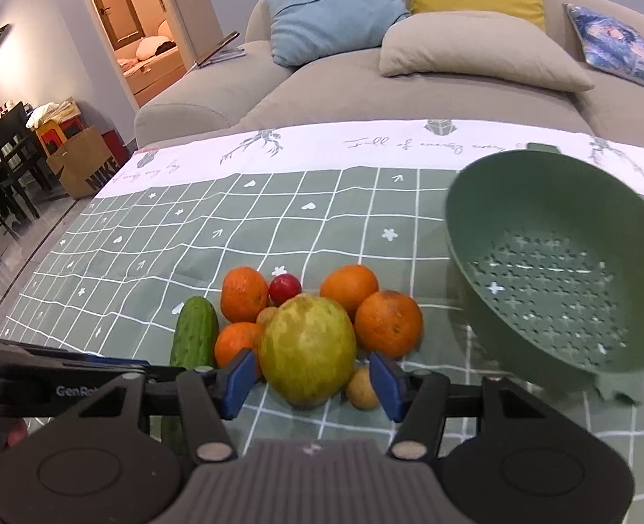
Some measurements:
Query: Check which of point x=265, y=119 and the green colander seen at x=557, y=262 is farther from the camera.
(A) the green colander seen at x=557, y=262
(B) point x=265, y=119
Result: B
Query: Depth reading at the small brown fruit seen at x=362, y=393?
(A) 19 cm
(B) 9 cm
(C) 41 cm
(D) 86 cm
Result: A
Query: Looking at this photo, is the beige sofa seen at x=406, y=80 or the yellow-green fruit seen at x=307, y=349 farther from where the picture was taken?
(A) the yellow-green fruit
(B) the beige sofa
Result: B
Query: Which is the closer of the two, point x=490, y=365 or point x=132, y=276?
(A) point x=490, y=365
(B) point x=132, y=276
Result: A
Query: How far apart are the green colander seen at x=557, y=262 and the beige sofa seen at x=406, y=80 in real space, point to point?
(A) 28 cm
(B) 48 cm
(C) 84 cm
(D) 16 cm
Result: B
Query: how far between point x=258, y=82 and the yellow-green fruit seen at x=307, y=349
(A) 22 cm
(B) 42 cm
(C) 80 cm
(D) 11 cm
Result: C
